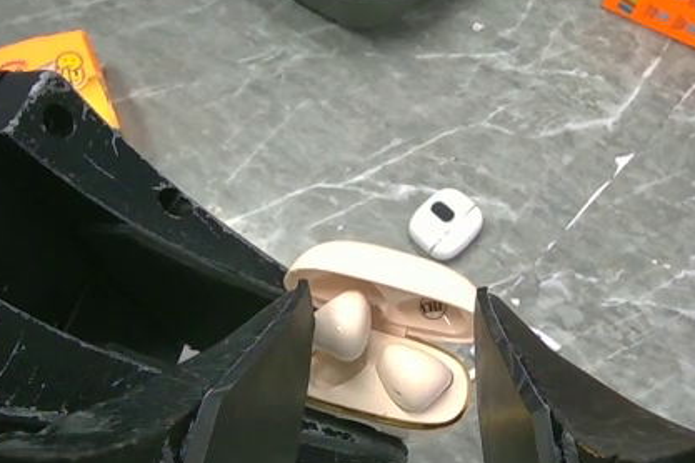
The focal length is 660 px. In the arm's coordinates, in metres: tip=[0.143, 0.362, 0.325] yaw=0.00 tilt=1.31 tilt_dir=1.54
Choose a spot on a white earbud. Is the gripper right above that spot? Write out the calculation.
White earbud: at (447, 222)
Spot straight below the gripper: (386, 331)
Offset right in the image ≈ 0.056 m
Offset up in the image ≈ 0.159 m
Image right, in the arm's axes = (cos(yaw), sin(yaw)) = (cos(0.00), sin(0.00)) = (1.000, 0.000)
Image up, in the arm's axes = (-sin(yaw), cos(yaw)) = (0.000, 1.000)
Move = offset right * image right + offset up * image up = 0.056 * (1.000, 0.000) + 0.159 * (0.000, 1.000) = (0.056, 0.159) m
Target = tip + move = (0.143, 0.362) + (0.056, 0.159) = (0.199, 0.521) m
Length of the move = sqrt(0.056^2 + 0.159^2) = 0.169 m
Lined up (within 0.02 m)? 0.169 >= 0.02, so no
